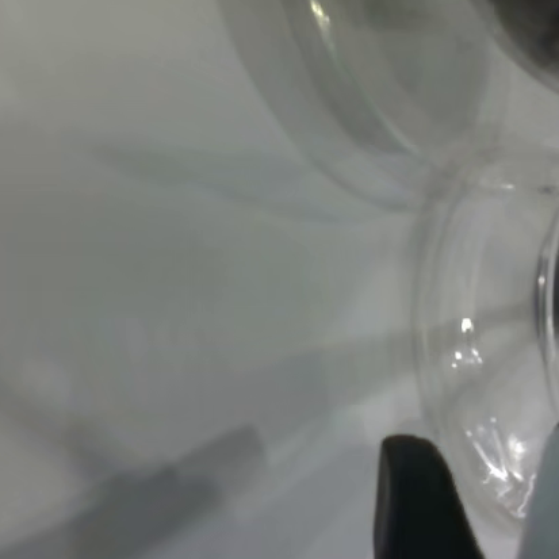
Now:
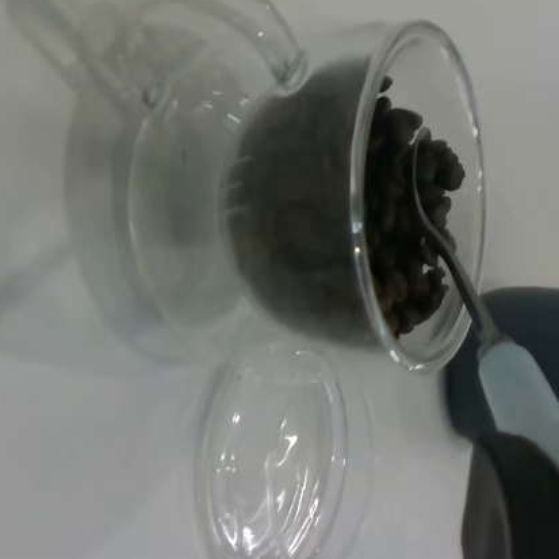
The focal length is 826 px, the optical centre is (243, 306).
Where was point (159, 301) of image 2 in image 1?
[352, 101]
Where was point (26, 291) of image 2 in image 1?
[153, 69]
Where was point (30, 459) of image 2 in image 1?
[196, 324]
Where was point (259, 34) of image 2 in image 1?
out of view
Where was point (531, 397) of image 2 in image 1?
out of view
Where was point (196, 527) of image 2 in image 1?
[452, 434]
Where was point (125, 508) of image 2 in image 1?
[346, 403]
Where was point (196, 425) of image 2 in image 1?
[431, 288]
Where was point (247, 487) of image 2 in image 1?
[513, 380]
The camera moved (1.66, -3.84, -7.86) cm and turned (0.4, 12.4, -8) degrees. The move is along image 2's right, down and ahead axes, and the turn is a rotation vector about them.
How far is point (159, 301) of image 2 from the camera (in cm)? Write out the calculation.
In image 1: (352, 101)
Lens distortion: small
Corrected for the turn = (352, 101) rotated by (-0.4, -12.4, 8) degrees = (200, 113)
Parallax in y = 113 − 301 = -188 px
Pixels from centre = 113 − 306 = -193 px
Depth = (focal length × move down − pixels from centre × move ahead) / parallax = (826 × (-3.84) − (-193) × (-7.86)) / (-188) = (-3171.84 − 1516.98) / (-188) = -4688.82 / (-188) = 24.9 cm
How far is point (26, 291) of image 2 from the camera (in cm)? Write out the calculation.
In image 1: (153, 69)
Lens distortion: small
Corrected for the turn = (153, 69) rotated by (-0.4, -12.4, 8) degrees = (2, 41)
Parallax in y = 41 − 291 = -250 px
Pixels from centre = 41 − 306 = -265 px
Depth = (focal length × move down − pixels from centre × move ahead) / parallax = (826 × (-3.84) − (-265) × (-7.86)) / (-250) = (-3171.84 − 2082.9) / (-250) = -5254.74 / (-250) = 21.0 cm
